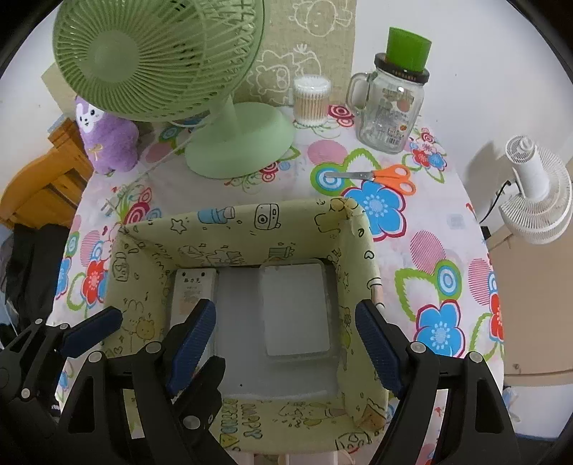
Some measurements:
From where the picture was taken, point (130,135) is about 11 inches away.
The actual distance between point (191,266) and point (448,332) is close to 12 inches.
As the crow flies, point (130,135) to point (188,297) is 12 inches.
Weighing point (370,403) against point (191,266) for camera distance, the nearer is point (370,403).
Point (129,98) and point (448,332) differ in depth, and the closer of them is point (129,98).
